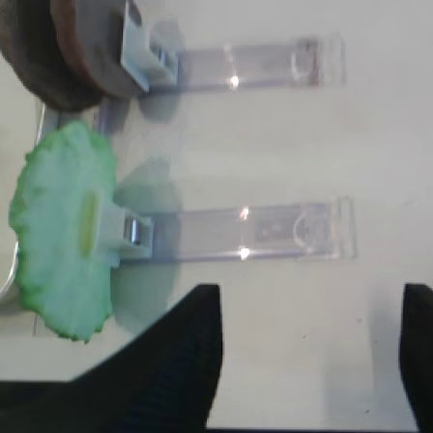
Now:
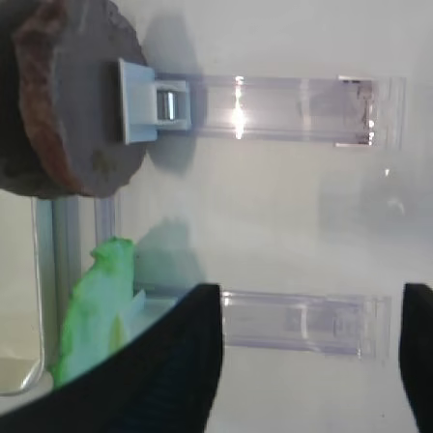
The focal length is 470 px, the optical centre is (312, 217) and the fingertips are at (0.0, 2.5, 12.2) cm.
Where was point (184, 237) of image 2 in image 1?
[165, 171]
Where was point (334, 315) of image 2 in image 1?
[303, 221]
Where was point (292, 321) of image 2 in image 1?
[263, 232]
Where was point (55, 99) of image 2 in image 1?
out of view
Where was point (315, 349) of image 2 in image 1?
[287, 255]
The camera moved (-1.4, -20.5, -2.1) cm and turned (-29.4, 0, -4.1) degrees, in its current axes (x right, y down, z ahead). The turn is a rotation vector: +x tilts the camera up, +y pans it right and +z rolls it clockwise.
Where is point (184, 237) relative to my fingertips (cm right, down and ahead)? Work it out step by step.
Match in image 1: (165, 171)
Lens distortion: small
Without the rotation = (165, 171) rotated by (29.4, 0, 4.1) degrees = (147, -126)
Parallax in y = -126 − 237 = -363 px
Pixels from centre = -126 − 217 = -343 px
Depth = (focal length × move down − pixels from centre × move ahead) ÷ parallax = (470 × (-20.5) − (-343) × (-2.1)) ÷ (-363) = (-9635 − 720.3) ÷ (-363) = -10355.3 ÷ (-363) = 28.5 cm
Right of the camera = (x − centre x) × depth ÷ focal length = (184 − 312) × 28.5 ÷ 470 = -7.8 cm
Down from the camera = (y − centre y) × depth ÷ focal length = (237 − 217) × 28.5 ÷ 470 = 1.2 cm
Offset = (right, down, depth) − fingertips = (-7.8, 1.2, 28.5) − (0.0, 2.5, 12.2) = (-7.8, -1.3, 16.3) cm
If I closed now, would that point be between the fingertips? no
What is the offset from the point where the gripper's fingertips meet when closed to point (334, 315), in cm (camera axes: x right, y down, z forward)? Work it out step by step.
Match in image 1: (303, 221)
Lens distortion: small
Without the rotation = (303, 221) rotated by (29.4, 0, 4.1) degrees = (311, -43)
Parallax in y = -43 − 315 = -358 px
Pixels from centre = -43 − 217 = -260 px
Depth = (focal length × move down − pixels from centre × move ahead) ÷ parallax = (470 × (-20.5) − (-260) × (-2.1)) ÷ (-358) = (-9635 − 546) ÷ (-358) = -10181 ÷ (-358) = 28.4 cm
Right of the camera = (x − centre x) × depth ÷ focal length = (334 − 312) × 28.4 ÷ 470 = 1.3 cm
Down from the camera = (y − centre y) × depth ÷ focal length = (315 − 217) × 28.4 ÷ 470 = 5.9 cm
Offset = (right, down, depth) − fingertips = (1.3, 5.9, 28.4) − (0.0, 2.5, 12.2) = (1.3, 3.4, 16.2) cm
If I closed now, would that point be between the fingertips? no
